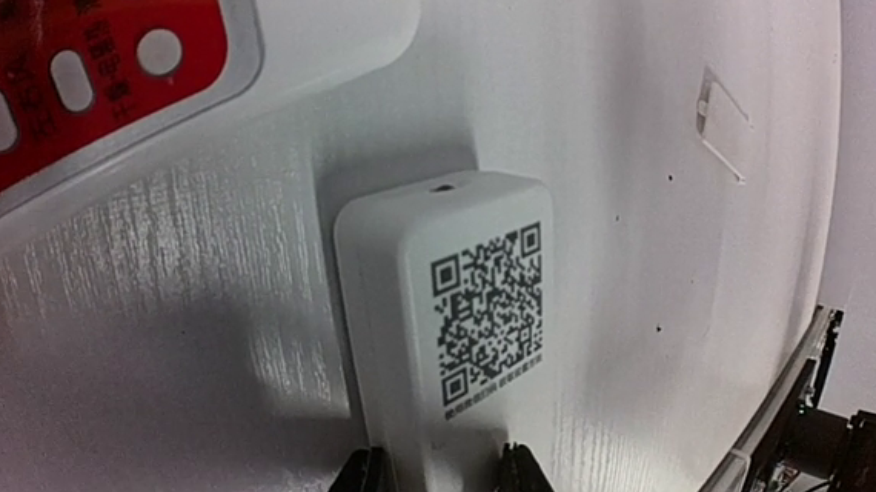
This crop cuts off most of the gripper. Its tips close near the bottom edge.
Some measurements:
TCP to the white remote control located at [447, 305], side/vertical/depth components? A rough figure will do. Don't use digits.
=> Right two millimetres, then up forty millimetres, then forward three millimetres.
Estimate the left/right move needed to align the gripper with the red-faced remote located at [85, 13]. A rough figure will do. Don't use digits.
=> Left thirty-six millimetres.
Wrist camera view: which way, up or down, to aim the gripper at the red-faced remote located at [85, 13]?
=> Up.
